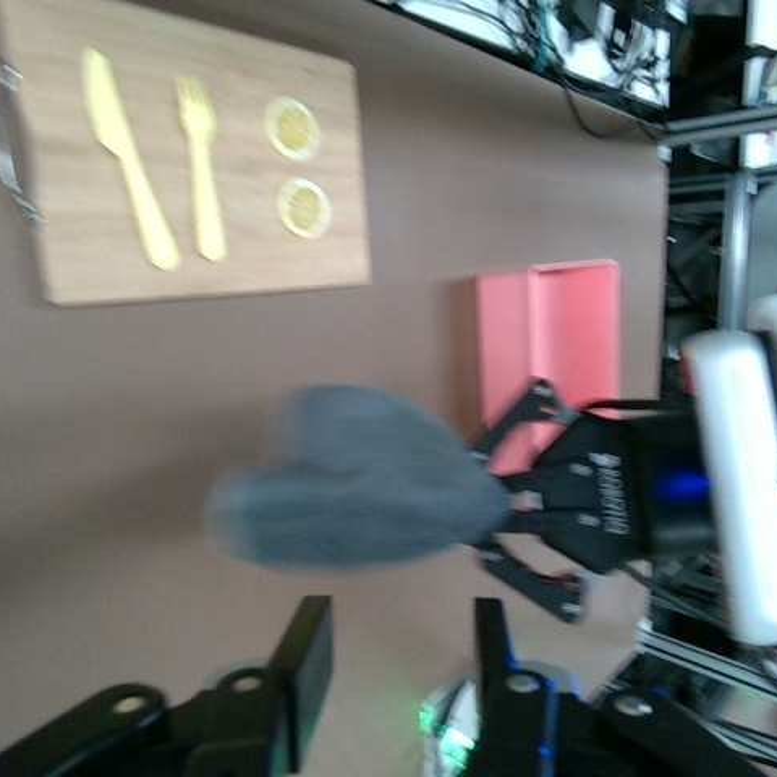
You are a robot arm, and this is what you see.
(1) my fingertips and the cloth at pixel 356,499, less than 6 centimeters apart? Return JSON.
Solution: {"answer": false}
